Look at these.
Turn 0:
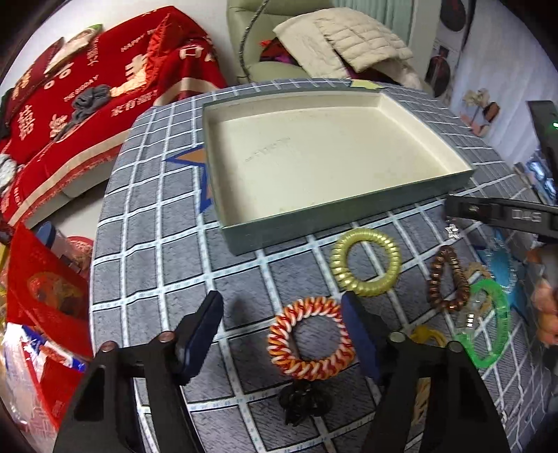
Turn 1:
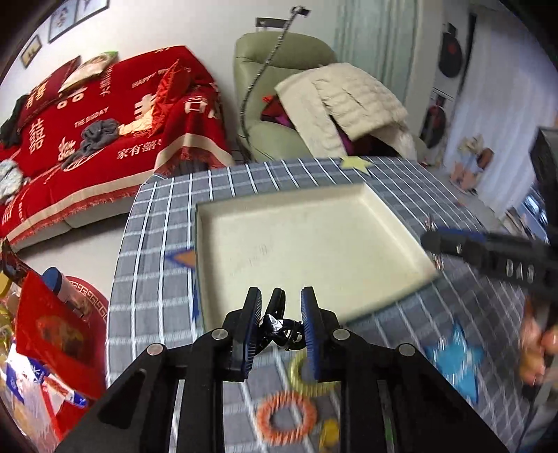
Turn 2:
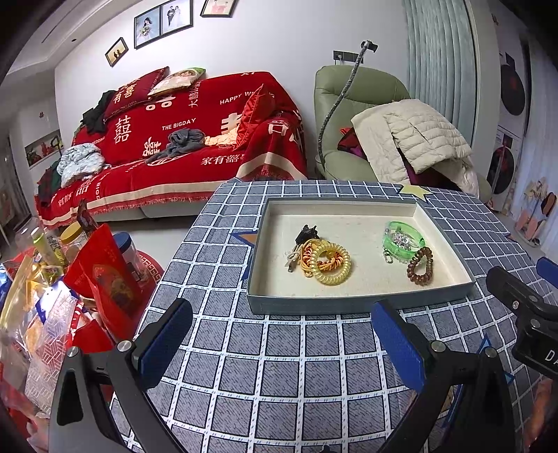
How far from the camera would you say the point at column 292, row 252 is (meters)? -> 0.298 metres
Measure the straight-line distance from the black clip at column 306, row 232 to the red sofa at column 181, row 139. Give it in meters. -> 1.264 metres
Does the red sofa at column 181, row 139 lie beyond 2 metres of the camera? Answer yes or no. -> no
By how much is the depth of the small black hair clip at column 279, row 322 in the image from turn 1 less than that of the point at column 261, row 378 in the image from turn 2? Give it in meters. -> 0.065 metres
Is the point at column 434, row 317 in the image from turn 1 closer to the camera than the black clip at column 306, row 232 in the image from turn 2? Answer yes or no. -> yes
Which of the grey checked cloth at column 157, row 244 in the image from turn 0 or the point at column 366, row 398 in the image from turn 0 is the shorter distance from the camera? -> the point at column 366, row 398 in the image from turn 0
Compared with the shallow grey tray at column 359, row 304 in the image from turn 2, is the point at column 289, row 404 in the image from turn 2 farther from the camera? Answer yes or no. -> no
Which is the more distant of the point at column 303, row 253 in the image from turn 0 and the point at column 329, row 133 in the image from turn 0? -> the point at column 329, row 133 in the image from turn 0
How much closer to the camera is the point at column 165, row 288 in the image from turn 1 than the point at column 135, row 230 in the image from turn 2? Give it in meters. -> 1.105 metres
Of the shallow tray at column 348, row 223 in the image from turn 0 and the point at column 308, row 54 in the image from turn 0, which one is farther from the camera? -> the point at column 308, row 54 in the image from turn 0
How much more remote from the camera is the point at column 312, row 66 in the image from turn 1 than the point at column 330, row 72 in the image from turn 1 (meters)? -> 0.364 metres
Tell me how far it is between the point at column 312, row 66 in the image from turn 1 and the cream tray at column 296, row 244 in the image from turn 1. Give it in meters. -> 1.322 metres
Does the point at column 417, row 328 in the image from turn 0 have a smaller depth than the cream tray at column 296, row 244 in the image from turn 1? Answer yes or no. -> yes
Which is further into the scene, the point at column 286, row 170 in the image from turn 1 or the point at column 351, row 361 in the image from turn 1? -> the point at column 286, row 170 in the image from turn 1
